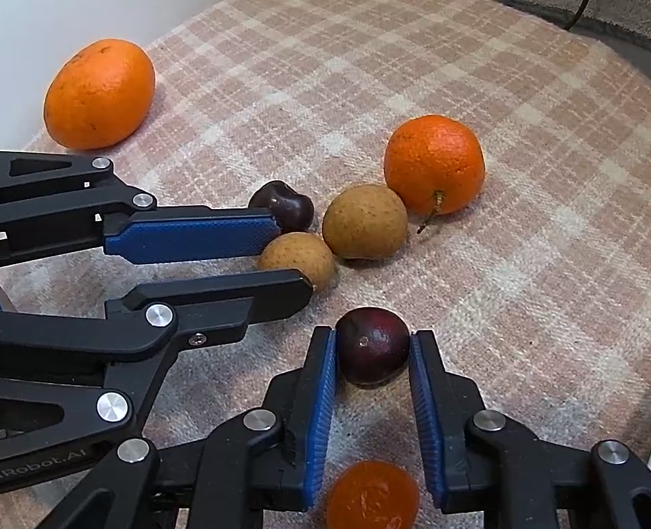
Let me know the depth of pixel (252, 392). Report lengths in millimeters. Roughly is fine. 132
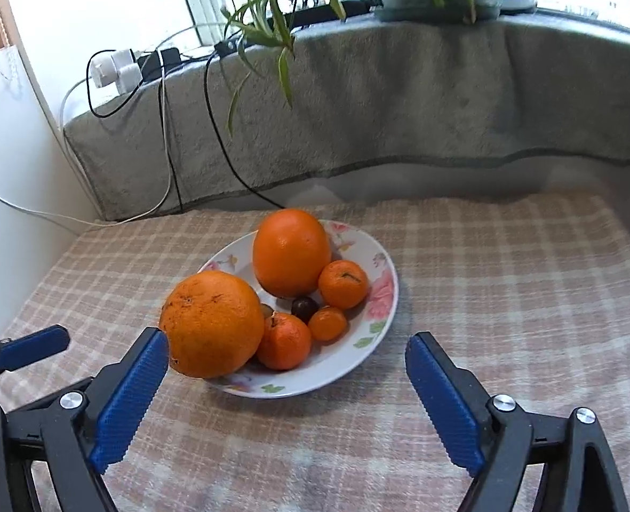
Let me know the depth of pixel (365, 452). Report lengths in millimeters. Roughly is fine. 175
